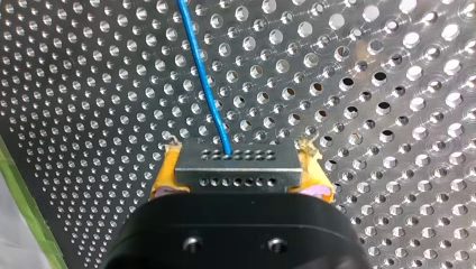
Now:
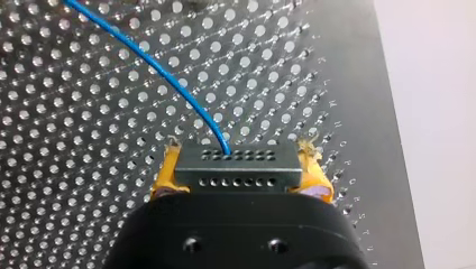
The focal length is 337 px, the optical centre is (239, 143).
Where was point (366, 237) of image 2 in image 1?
out of view
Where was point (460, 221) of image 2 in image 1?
out of view
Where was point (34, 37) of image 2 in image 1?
out of view
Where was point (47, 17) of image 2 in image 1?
out of view
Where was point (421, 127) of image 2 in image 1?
out of view
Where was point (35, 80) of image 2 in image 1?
out of view
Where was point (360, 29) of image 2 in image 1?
out of view
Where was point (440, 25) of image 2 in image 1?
out of view
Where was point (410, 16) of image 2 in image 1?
out of view
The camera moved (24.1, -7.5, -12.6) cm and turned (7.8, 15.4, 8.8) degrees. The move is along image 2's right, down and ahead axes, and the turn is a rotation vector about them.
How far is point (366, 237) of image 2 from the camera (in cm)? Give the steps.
In image 1: out of view, so can't triangulate
Depth by eye: about 38.1 cm
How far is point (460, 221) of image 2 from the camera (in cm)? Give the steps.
In image 1: out of view, so can't triangulate
Depth by eye: about 38.2 cm
